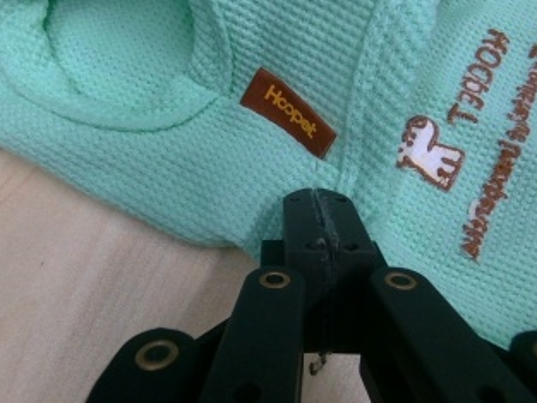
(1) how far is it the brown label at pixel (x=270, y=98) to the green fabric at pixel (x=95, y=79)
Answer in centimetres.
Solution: They're about 4.7 cm apart.
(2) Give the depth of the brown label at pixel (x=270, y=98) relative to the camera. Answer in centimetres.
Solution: I'd estimate 9.8 cm.
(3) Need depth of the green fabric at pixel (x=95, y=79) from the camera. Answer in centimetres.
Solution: Looks like 10.0 cm.
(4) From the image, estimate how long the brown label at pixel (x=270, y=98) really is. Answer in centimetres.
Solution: Roughly 2.6 cm at its longest.
